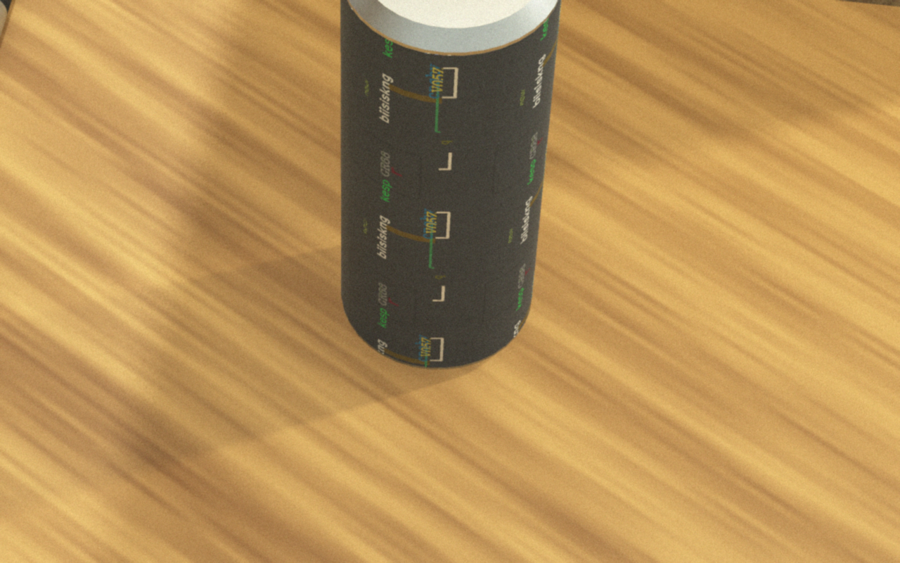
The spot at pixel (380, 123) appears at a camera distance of 59.5cm.
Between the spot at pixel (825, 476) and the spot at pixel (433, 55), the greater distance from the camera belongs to the spot at pixel (825, 476).
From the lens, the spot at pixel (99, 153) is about 71.5cm away.
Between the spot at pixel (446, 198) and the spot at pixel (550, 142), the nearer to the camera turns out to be the spot at pixel (446, 198).
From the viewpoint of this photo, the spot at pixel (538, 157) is 61.9cm away.
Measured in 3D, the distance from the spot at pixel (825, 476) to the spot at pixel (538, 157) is 11.9cm.
